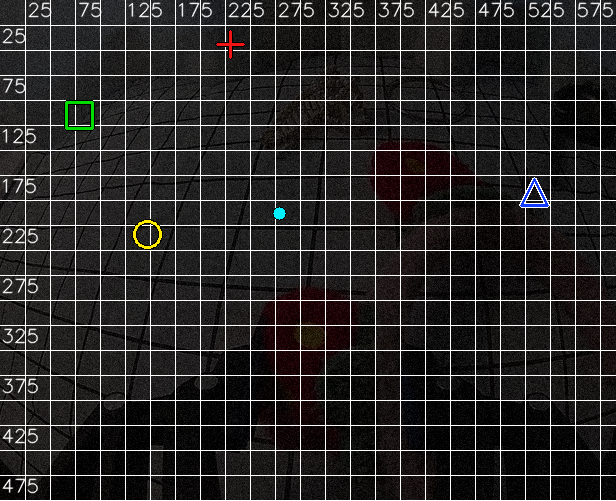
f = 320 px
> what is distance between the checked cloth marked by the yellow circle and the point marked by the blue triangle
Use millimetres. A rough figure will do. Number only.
270
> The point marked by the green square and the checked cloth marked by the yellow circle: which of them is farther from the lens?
point marked by the green square
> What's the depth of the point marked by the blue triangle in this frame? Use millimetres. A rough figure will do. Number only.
175
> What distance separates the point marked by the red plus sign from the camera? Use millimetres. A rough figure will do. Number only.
254
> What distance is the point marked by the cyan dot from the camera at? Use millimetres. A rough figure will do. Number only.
192
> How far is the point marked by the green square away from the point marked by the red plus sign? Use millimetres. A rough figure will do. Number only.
239
